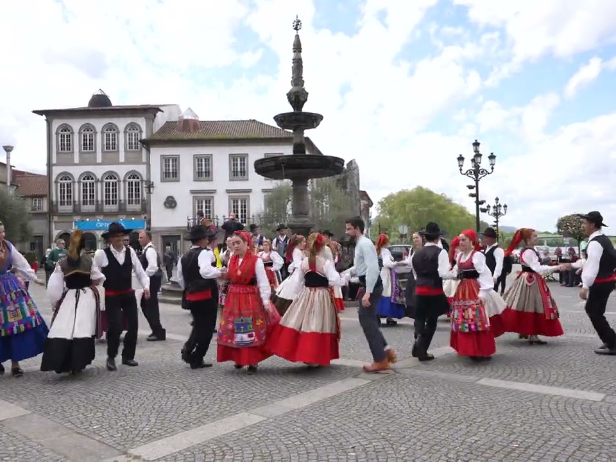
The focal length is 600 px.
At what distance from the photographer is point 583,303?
583 inches

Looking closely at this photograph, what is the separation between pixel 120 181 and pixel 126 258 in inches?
1753

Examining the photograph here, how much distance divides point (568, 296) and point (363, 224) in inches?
482

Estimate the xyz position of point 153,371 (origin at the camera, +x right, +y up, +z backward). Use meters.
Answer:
(-1.92, -1.73, -7.39)

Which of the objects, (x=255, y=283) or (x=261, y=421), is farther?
(x=255, y=283)

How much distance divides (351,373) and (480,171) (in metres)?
20.1

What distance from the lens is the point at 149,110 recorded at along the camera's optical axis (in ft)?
161

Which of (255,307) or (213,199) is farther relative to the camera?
(213,199)

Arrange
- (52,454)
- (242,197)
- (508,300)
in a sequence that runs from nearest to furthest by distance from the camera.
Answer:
(52,454) → (508,300) → (242,197)

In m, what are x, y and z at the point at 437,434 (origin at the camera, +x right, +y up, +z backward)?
(1.04, -1.62, -4.80)

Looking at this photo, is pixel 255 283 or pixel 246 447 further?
pixel 255 283

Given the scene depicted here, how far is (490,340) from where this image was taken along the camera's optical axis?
25.0 feet

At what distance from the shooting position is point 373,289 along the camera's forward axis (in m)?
7.23

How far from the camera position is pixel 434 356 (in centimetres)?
811

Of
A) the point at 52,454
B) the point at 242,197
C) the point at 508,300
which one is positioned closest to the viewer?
the point at 52,454

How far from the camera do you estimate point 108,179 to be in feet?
164

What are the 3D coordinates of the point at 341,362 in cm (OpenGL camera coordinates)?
(43, -170, -776)

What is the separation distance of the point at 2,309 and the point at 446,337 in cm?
652

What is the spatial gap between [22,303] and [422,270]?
16.1 ft

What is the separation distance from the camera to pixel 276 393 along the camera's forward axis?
6199 mm

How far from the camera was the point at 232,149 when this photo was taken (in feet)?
161

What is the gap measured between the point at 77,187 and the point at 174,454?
49.2 meters

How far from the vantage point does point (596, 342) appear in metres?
9.00
